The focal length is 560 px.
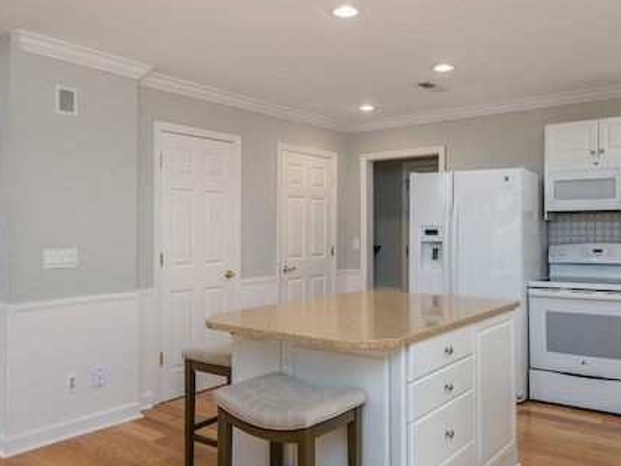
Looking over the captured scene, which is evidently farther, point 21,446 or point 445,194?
point 445,194

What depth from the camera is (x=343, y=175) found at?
5.84 metres

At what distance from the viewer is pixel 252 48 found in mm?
3370

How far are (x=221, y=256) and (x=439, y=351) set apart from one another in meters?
2.60

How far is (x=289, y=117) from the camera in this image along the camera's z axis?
515 centimetres

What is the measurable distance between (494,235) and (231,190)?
6.91ft

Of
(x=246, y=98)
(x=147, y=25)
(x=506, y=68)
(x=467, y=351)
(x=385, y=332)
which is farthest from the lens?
(x=246, y=98)

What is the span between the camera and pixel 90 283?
11.6 feet

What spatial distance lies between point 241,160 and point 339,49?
62.4 inches

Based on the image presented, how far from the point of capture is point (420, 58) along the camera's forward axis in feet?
11.7

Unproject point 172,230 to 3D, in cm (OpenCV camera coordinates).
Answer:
(-103, -2, 414)

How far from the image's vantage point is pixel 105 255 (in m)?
3.61

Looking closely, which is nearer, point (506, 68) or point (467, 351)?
point (467, 351)

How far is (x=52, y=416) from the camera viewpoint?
333 cm

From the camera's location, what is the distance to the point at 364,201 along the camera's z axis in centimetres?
578

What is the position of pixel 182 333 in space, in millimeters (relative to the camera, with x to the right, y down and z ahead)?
(-968, 760, 4226)

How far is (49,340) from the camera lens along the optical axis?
332 cm

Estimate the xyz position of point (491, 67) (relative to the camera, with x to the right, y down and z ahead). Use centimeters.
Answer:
(122, -111, 374)

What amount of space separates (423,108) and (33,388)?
3.80 metres

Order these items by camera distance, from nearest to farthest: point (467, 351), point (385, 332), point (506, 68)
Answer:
point (385, 332)
point (467, 351)
point (506, 68)

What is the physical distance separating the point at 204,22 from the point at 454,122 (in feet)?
9.43

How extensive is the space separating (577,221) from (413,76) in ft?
6.00

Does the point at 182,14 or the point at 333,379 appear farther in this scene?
the point at 182,14
